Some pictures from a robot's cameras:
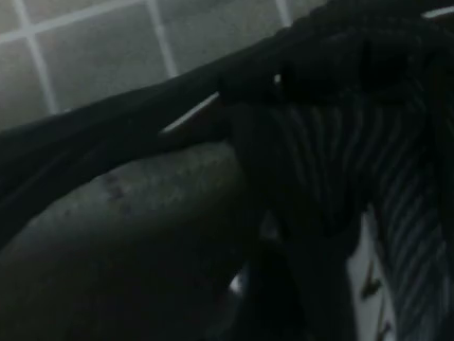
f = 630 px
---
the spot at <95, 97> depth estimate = 19.9cm
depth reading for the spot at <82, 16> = 19.6cm
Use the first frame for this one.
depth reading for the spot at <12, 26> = 19.4cm
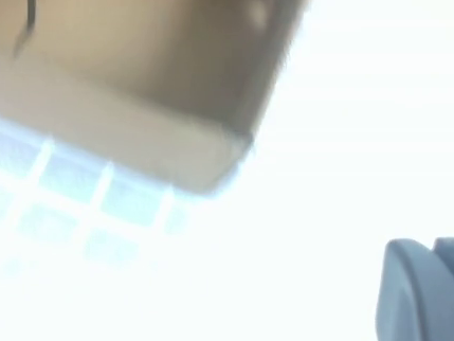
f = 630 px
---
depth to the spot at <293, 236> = 48.4cm
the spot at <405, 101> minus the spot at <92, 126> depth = 11.7cm
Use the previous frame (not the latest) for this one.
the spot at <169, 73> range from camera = 20.1cm
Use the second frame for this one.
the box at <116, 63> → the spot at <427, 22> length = 28.2cm
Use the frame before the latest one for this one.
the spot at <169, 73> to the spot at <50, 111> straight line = 4.0cm
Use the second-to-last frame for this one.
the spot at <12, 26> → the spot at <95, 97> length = 3.4cm
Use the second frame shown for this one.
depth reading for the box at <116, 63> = 48.6cm
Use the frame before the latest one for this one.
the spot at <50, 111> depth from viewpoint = 19.8cm
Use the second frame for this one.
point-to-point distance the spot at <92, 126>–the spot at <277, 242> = 16.2cm
